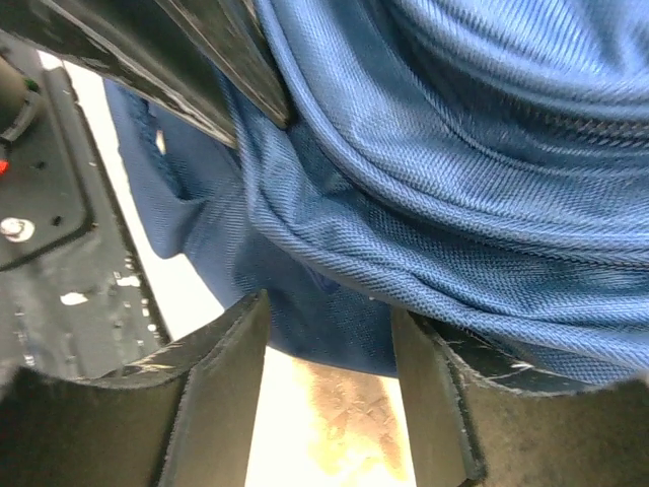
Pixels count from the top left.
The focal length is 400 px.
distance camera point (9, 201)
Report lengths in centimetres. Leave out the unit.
21.8
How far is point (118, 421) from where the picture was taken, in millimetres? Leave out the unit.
49
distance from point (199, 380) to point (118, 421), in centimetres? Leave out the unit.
2.1
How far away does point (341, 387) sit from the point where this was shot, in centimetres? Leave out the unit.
18.2
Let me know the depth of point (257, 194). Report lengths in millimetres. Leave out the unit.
100
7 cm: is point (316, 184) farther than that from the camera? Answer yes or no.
Yes.
